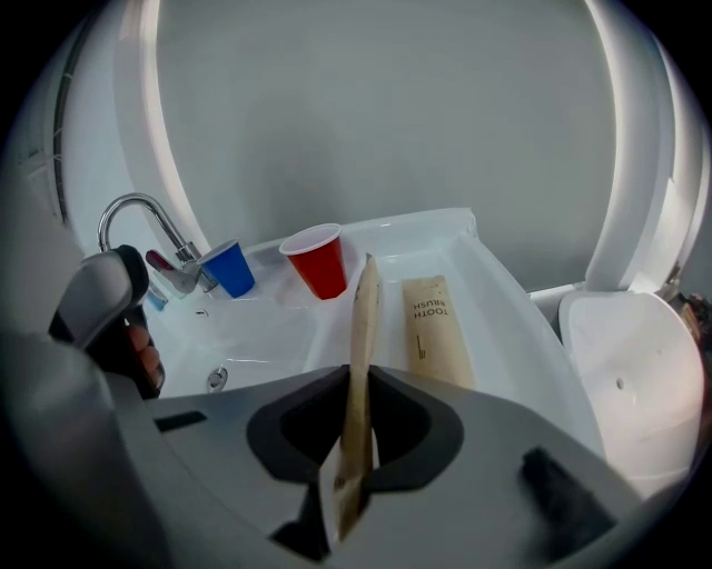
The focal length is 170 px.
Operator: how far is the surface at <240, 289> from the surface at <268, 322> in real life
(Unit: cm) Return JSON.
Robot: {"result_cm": 8.5}
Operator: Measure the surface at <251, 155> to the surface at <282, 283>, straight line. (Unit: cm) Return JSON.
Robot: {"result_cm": 37.9}
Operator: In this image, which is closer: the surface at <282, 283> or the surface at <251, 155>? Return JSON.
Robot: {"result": "surface at <282, 283>"}
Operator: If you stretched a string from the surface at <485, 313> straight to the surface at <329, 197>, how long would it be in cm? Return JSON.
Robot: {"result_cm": 41.5}
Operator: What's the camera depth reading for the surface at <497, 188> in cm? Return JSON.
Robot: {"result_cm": 33.2}
